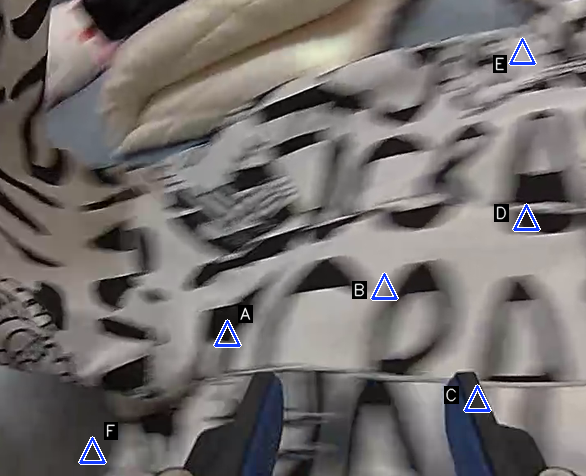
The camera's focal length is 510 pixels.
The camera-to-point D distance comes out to 10 in.
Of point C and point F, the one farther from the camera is point F.
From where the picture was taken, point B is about 10 in away.
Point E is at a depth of 13 in.
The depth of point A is 10 in.
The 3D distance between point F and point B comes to 8 in.
